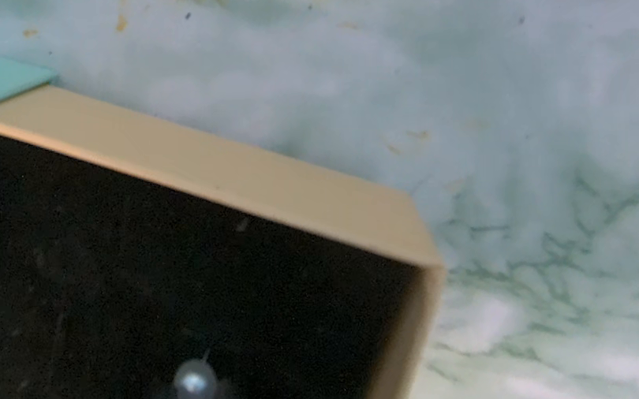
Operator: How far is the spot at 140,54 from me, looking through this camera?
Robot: 106 millimetres
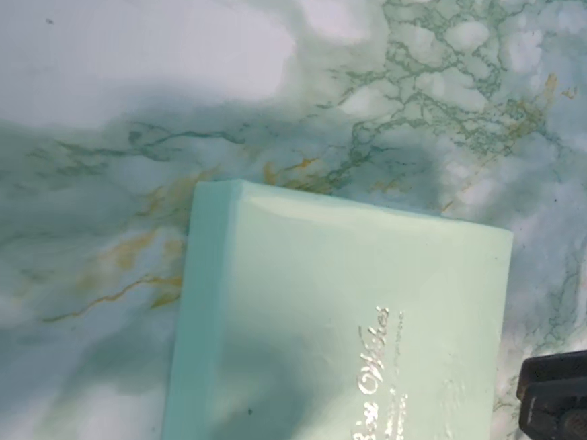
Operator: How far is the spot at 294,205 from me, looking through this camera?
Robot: 108 millimetres
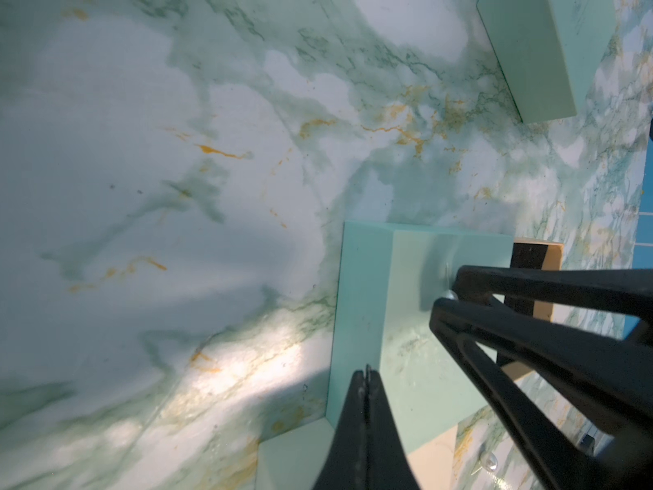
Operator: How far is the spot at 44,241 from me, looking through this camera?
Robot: 85 millimetres
